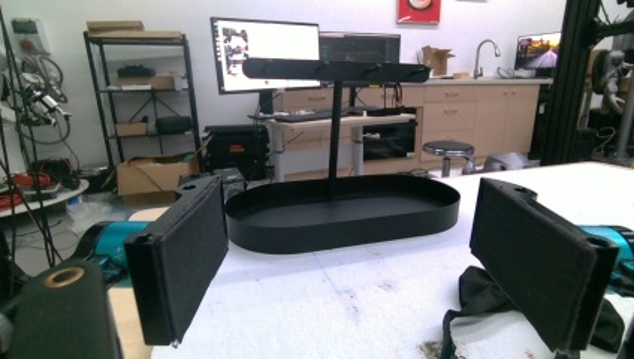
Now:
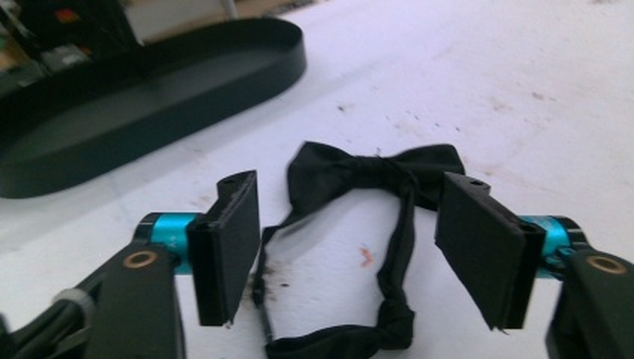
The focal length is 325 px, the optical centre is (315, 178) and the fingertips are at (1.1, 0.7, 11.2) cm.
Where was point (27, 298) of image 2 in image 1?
[268, 310]
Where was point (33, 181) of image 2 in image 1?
[262, 242]
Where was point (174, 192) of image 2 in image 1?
[363, 275]
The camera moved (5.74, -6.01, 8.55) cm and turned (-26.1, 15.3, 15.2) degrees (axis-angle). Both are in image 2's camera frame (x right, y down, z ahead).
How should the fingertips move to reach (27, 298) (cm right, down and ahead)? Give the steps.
Same point in image 1: (268, 310)
Lens distortion: small
With the camera's turn undone = (268, 310) rotated by (26.1, -15.3, -15.2) degrees = (198, 178)
Disparity in x = 198 - 27 = 171 px
Pixels from centre = 198 - 315 = -117 px
Depth = (focal length · move right - pixels from centre · move ahead) / disparity = (325 · 5.74 - (-117) · 8.55) / 171 = (1865.5 - (-1000.35)) / 171 = 2865.85 / 171 = 16.8 cm
Right of the camera = (x - centre x) · depth / focal length = (27 - 315) · 16.8 / 325 = -14.9 cm
Down from the camera = (y - centre y) · depth / focal length = (298 - 178) · 16.8 / 325 = 6.2 cm
Offset = (right, down, depth) - fingertips = (-14.9, 6.2, 16.8) - (1.1, 0.7, 11.2) = (-16.0, 5.5, 5.6) cm
Between the fingers? no
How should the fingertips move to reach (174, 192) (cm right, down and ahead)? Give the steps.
Same point in image 1: (363, 275)
Lens distortion: small
With the camera's turn undone = (363, 275) rotated by (26.1, -15.3, -15.2) degrees = (278, 120)
Disparity in x = 278 - 174 = 104 px
Pixels from centre = 278 - 315 = -37 px
Depth = (focal length · move right - pixels from centre · move ahead) / disparity = (325 · 5.74 - (-37) · 8.55) / 104 = (1865.5 - (-316.35)) / 104 = 2181.85 / 104 = 21.0 cm
Right of the camera = (x - centre x) · depth / focal length = (174 - 315) · 21.0 / 325 = -9.1 cm
Down from the camera = (y - centre y) · depth / focal length = (192 - 178) · 21.0 / 325 = 0.9 cm
Offset = (right, down, depth) - fingertips = (-9.1, 0.9, 21.0) - (1.1, 0.7, 11.2) = (-10.2, 0.2, 9.8) cm
Between the fingers? no
